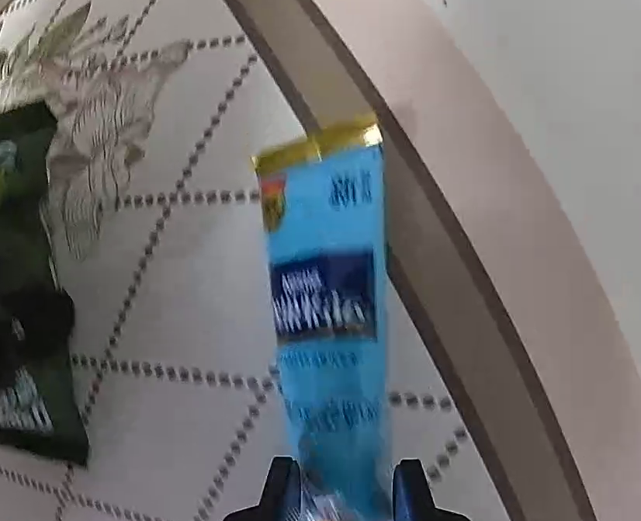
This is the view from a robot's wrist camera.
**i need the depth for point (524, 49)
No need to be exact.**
0.12m

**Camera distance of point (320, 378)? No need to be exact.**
0.10m

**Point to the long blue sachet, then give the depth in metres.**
(329, 305), 0.10m

